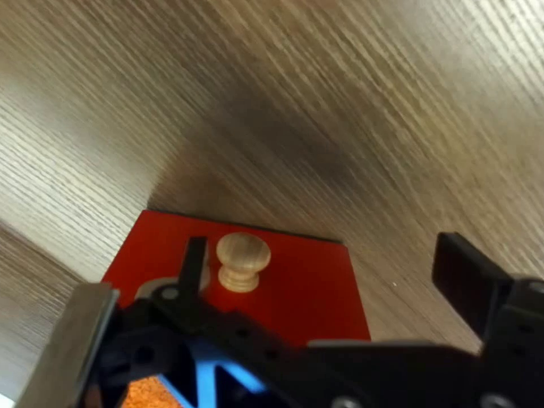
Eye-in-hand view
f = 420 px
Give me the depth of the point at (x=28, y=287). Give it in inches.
Its depth is about 10.6 in.
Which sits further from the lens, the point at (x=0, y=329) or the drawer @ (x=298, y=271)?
Looks like the point at (x=0, y=329).
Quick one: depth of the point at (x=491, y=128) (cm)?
19.4 cm.
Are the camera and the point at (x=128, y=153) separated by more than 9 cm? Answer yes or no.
yes
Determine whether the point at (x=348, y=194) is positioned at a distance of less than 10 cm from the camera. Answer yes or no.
no
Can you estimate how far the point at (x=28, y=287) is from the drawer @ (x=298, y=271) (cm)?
19.0 cm or so.
